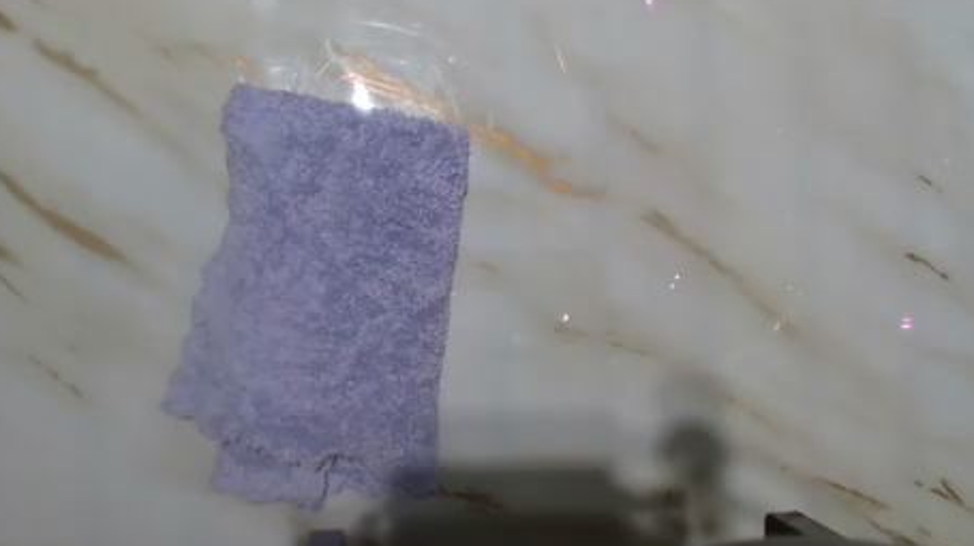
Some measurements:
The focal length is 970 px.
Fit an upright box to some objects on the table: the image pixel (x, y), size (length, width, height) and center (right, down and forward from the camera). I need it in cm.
1. purple towel: [313, 350]; [16.9, 11.7, 3.9]; [-6.9, 1.7, 40.2] cm

